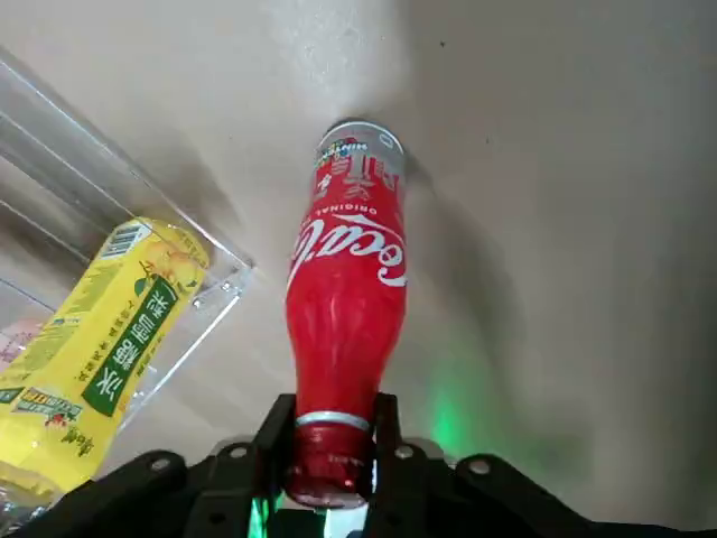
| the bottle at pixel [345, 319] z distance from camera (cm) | 14.5 |
